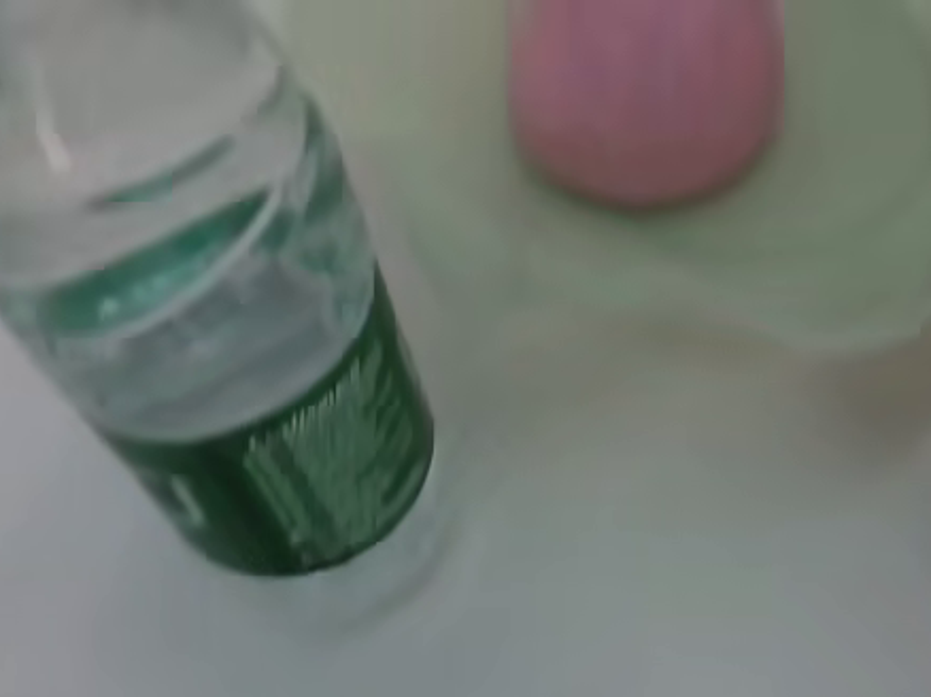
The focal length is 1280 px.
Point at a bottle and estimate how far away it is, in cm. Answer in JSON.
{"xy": [192, 319], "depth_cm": 19.4}
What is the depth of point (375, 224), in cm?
33.1
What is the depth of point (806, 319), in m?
0.30
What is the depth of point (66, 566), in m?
0.30
